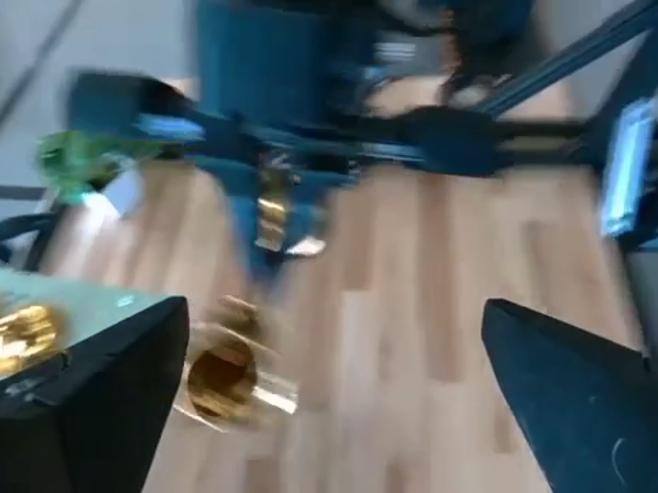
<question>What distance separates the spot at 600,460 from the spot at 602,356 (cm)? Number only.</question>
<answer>1.7</answer>
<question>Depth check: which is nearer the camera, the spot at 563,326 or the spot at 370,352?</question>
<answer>spot at 563,326</answer>
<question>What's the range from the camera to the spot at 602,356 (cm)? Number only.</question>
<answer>7.7</answer>
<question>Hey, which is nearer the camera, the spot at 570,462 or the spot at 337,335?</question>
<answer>spot at 570,462</answer>
